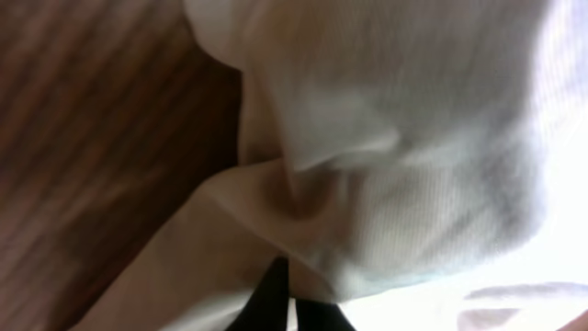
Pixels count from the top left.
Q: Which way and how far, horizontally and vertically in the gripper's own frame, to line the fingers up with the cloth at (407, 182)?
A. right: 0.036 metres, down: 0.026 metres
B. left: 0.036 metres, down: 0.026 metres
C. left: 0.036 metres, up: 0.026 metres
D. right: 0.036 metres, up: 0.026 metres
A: D
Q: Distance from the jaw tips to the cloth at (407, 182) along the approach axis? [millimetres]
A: 11 millimetres.
